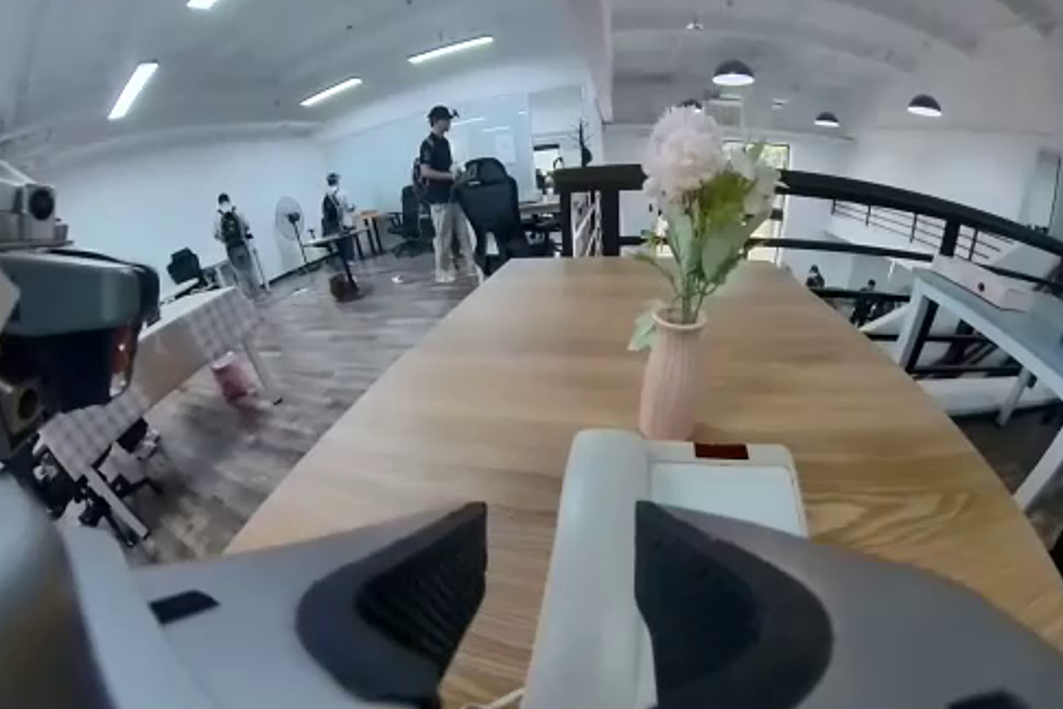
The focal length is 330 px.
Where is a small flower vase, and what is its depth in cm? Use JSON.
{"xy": [672, 386], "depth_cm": 28.2}
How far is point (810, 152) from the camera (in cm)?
498.6
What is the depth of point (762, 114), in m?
4.87
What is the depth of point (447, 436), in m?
0.35
